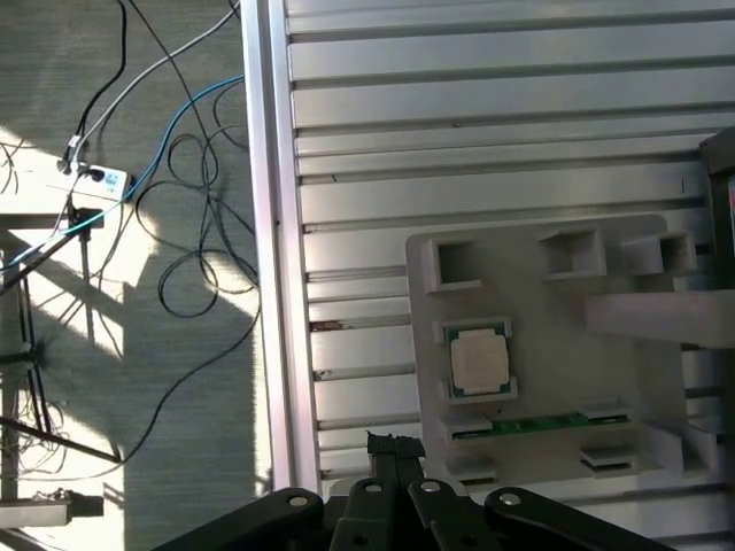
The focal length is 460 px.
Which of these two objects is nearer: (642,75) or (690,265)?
(690,265)

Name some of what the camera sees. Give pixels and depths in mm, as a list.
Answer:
- cpu (478,359): 347 mm

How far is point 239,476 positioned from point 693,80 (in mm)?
1206

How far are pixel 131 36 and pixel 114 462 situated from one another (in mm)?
1121

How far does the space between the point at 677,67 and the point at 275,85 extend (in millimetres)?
341

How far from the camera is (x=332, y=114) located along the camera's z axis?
1.221ft

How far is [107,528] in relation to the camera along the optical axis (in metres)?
1.17

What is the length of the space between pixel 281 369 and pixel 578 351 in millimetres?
238

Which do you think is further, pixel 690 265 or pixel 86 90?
pixel 86 90

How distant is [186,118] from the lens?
1.19 m

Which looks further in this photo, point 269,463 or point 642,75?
point 269,463

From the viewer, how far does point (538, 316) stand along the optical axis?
364mm

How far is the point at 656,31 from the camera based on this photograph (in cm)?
38.1

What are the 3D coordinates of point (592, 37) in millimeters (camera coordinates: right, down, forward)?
(191, -207, 379)

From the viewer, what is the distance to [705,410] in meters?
0.37

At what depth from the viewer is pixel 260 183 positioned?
1.205ft

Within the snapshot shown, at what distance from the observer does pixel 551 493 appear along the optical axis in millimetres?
369

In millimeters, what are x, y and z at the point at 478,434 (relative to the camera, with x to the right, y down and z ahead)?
(84, 114, 339)
